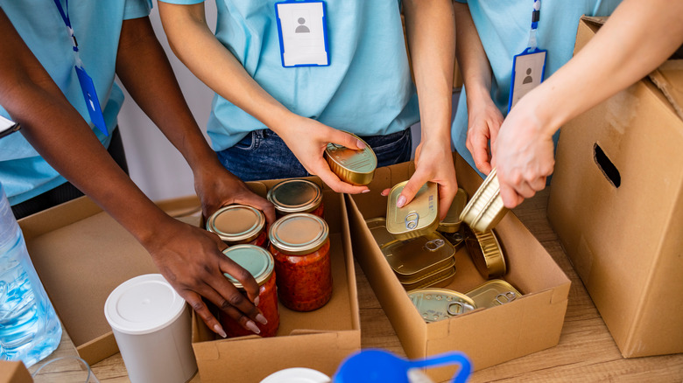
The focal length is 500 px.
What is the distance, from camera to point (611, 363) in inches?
35.9

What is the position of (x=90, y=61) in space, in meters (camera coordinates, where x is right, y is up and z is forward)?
(-0.62, 0.32, 1.24)

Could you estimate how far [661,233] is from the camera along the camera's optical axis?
794mm

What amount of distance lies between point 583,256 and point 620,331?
175 millimetres

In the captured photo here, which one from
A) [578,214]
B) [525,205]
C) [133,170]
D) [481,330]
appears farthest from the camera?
[133,170]

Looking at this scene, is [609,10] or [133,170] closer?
[609,10]

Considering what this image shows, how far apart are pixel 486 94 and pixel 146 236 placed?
0.83 metres

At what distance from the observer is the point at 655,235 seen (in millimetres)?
809

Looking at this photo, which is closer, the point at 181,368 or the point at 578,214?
the point at 181,368

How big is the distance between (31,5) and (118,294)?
0.69 metres

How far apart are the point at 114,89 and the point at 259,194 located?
57 cm

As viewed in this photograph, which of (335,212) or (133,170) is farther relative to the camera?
(133,170)

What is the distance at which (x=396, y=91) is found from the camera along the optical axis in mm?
1228

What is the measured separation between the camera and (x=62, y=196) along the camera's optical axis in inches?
51.4

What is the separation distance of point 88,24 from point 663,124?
3.99 ft

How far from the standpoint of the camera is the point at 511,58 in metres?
1.24

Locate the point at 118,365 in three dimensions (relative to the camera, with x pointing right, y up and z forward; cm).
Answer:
(-41, -32, 92)

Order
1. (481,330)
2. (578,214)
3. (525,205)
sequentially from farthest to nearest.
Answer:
(525,205) → (578,214) → (481,330)

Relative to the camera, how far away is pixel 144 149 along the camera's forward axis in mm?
2436

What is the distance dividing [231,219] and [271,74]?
36 centimetres

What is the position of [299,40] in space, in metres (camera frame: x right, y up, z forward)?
(-0.09, 0.33, 1.10)

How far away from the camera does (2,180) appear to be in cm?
116

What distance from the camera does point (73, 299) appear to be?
1.02m
